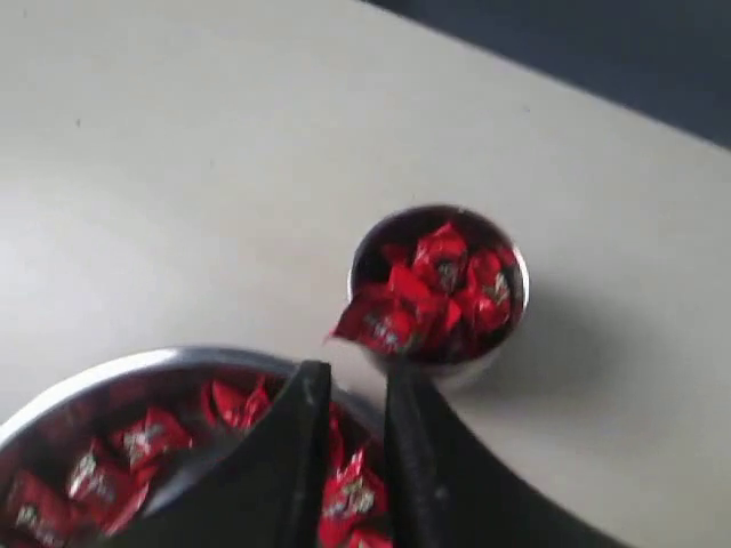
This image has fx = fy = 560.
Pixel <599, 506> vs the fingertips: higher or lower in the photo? In the photo, pixel <599, 506> appears lower than the fingertips.
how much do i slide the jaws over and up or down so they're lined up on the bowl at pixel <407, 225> Needs 1.9 cm right and 0.4 cm up to point at the bowl at pixel <407, 225>.
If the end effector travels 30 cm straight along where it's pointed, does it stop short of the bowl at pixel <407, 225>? No
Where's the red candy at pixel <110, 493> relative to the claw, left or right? I'm going with left.
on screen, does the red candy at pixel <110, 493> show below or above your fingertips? In the frame, the red candy at pixel <110, 493> is below the fingertips.
